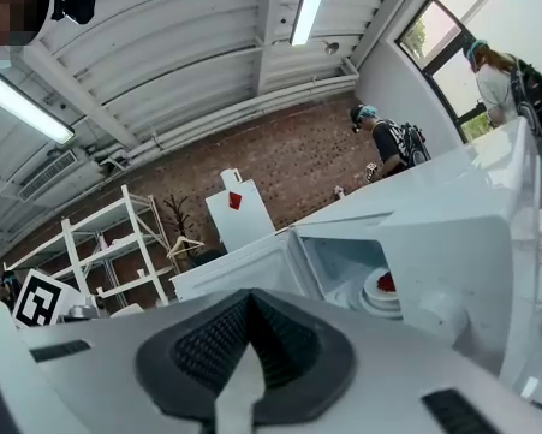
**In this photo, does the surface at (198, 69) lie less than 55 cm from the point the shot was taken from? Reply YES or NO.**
NO

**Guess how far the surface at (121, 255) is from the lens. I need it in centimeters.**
Maybe 178.2 cm.

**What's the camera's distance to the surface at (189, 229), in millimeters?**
Roughly 1998 mm from the viewpoint.

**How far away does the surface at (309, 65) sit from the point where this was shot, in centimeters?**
Depth: 196.4 cm.

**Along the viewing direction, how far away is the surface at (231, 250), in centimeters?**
Somewhere near 153.1 cm.

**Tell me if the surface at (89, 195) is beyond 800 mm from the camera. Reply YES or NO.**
YES

